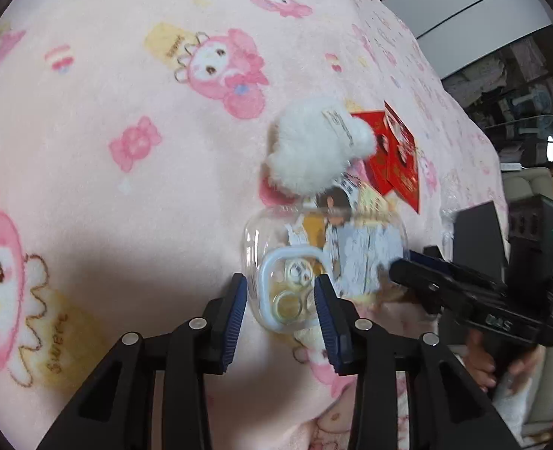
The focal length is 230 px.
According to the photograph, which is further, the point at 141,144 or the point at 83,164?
the point at 141,144

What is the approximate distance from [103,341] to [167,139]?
0.107 m

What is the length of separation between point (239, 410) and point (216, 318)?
0.074 metres

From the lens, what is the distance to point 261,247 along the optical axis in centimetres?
12.9

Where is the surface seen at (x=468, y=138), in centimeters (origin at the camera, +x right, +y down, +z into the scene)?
(90.7, -40.7, 75.3)

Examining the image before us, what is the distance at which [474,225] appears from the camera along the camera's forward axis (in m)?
0.285

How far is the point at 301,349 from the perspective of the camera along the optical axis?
0.131 m

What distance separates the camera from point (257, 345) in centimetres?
11.7

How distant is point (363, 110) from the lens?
0.216 m

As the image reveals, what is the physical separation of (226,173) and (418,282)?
14.7cm

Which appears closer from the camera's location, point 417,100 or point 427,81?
point 417,100

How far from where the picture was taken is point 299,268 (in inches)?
5.31

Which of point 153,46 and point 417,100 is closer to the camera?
point 153,46

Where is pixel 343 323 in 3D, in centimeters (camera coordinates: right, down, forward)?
(2.5, 3.7, 7.9)

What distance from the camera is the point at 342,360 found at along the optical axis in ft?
0.212

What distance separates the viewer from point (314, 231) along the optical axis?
14.7cm

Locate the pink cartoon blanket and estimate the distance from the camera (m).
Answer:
(111, 127), 0.087 m

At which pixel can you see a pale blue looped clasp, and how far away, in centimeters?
(280, 289), 12.8 centimeters

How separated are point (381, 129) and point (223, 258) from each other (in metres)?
0.222
